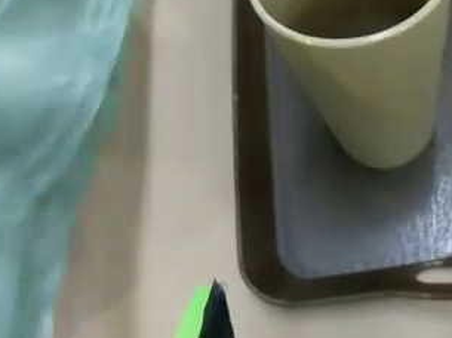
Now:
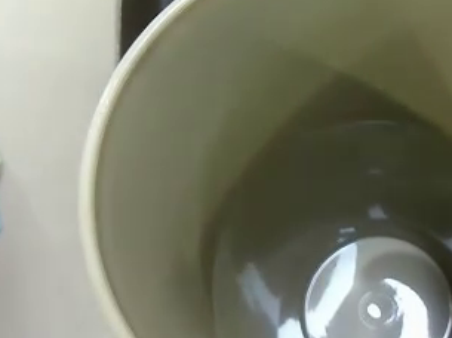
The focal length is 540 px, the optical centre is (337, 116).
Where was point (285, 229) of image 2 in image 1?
[332, 35]
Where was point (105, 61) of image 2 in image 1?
out of view
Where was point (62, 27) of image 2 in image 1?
out of view
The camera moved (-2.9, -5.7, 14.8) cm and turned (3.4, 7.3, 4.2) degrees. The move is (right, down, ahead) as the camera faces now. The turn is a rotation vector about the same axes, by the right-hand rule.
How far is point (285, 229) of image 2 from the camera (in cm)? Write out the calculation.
In image 1: (332, 35)
Lens distortion: small
Without the rotation = (332, 35) rotated by (-3.4, -7.3, -4.2) degrees = (258, 70)
Shift in y = 70 − 229 = -159 px
Pixels from centre = 70 − 116 = -46 px
Depth = (focal length × move down − pixels from centre × move ahead) / shift = (540 × (-5.7) − (-46) × 14.8) / (-159) = (-3078 − (-680.8)) / (-159) = -2397.2 / (-159) = 15.1 cm
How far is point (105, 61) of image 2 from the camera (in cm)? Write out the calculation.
In image 1: out of view, so can't triangulate
Depth by eye ≈ 29.4 cm
